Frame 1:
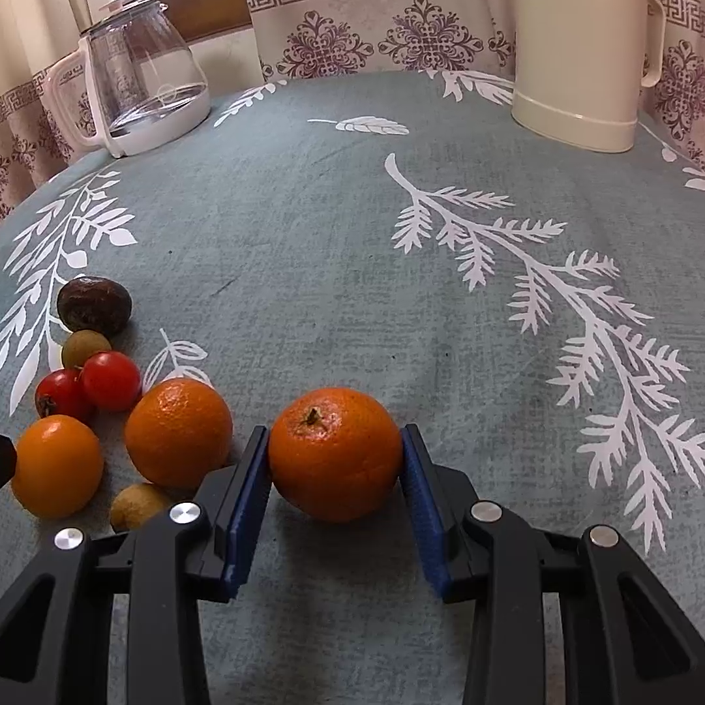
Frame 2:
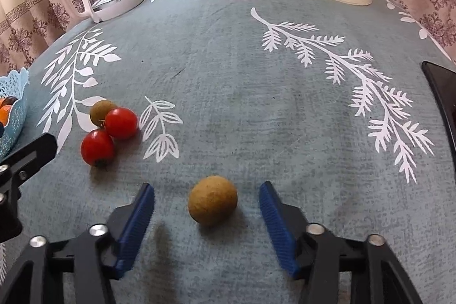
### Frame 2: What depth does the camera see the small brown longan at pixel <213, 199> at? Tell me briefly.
About 110 millimeters.

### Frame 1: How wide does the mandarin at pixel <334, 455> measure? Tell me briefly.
Close to 37 millimeters.

